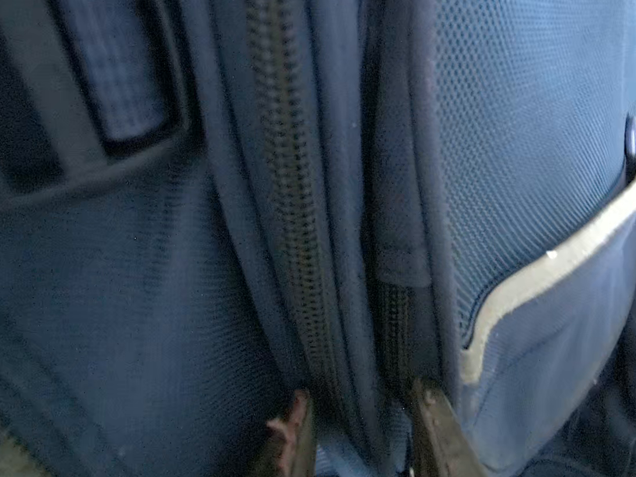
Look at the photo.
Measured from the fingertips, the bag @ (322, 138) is 6 cm away.
